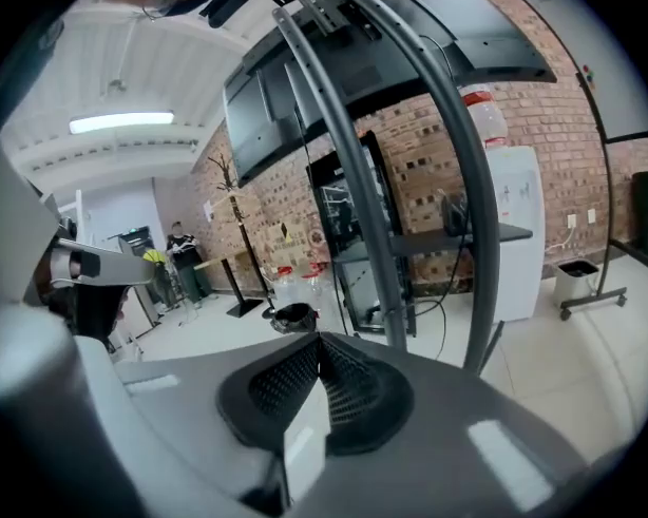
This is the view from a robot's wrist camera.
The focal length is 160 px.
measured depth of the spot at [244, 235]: 4.4 ft
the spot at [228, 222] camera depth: 6.1 ft
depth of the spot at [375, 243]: 0.9 ft
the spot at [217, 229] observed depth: 6.7 ft
